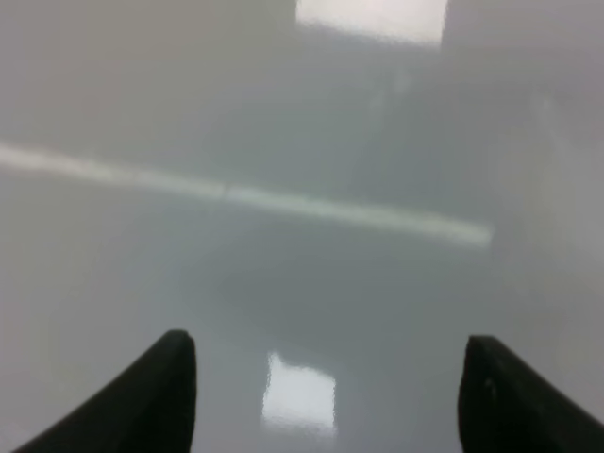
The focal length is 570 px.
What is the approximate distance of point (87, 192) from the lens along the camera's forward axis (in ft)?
0.820

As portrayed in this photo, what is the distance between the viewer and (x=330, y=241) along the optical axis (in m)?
0.241

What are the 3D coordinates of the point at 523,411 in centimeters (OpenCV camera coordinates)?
(3.4, 2.9, 9.0)

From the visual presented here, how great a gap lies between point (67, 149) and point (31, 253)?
0.048 metres

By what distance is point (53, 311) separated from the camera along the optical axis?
25.1 centimetres

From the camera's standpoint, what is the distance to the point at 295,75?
0.243 meters

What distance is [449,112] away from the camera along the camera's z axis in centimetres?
23.7

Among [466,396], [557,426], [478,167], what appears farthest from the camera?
[478,167]

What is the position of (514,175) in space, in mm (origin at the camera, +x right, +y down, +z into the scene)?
(87, -20, 234)

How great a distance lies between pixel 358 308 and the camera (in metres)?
0.240

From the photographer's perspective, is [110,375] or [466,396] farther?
[110,375]

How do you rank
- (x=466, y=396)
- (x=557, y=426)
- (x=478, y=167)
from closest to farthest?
(x=557, y=426), (x=466, y=396), (x=478, y=167)

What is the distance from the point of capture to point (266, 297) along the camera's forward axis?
9.57 inches

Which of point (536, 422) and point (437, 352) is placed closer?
point (536, 422)

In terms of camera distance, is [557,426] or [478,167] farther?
[478,167]

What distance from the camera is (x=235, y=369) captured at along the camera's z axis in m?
0.244

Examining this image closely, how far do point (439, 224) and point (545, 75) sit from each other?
0.240ft

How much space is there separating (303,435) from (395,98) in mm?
146

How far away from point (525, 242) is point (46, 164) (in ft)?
0.670

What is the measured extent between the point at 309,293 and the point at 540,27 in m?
0.143

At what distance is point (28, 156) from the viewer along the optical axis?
9.92 inches

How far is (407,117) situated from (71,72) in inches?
5.73

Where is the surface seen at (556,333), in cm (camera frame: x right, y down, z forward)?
(10.2, 4.4, 23.2)
